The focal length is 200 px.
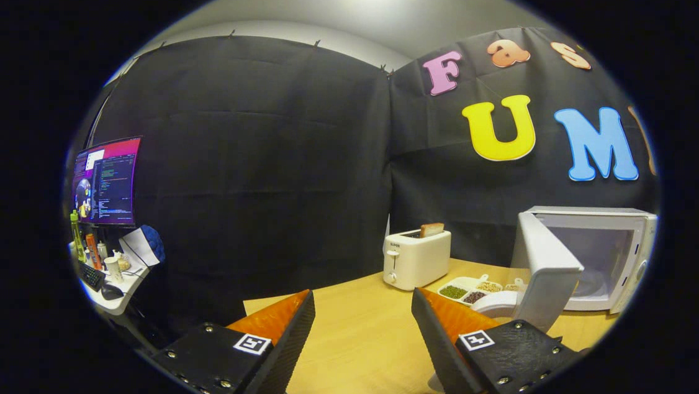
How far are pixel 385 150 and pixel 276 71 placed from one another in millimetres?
688

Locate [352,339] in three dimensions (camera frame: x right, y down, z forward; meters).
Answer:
(0.000, 0.284, 0.272)

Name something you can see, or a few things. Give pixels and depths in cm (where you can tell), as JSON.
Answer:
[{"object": "toaster", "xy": [416, 257], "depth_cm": 45.6}, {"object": "microwave", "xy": [605, 254]}, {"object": "wooden table", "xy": [357, 347], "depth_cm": 24.7}]

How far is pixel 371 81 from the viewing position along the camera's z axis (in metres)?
0.96

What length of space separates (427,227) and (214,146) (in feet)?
2.46

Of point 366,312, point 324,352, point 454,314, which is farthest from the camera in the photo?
point 366,312

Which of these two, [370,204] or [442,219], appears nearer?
[442,219]

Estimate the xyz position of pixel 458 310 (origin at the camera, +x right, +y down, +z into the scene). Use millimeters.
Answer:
(65, 78, 91)

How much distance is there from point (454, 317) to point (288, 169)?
0.73 m

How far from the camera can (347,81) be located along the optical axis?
2.864 feet

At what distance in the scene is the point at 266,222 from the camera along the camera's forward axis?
681 mm

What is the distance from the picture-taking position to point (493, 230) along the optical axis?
58.4cm

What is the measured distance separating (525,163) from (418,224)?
56.5cm

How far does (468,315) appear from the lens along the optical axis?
83 mm

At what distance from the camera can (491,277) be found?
1.515 ft

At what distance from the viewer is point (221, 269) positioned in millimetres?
582

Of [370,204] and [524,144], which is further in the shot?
[370,204]

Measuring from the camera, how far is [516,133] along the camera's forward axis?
0.50 meters
